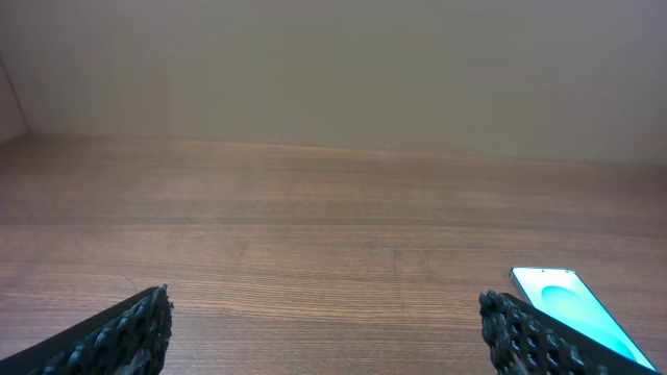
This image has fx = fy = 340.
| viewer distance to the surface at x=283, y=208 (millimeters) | 448 |
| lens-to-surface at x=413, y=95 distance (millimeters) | 585 |
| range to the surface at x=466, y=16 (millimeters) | 521 |
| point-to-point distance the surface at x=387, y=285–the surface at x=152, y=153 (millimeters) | 456 |
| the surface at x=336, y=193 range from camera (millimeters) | 490 |
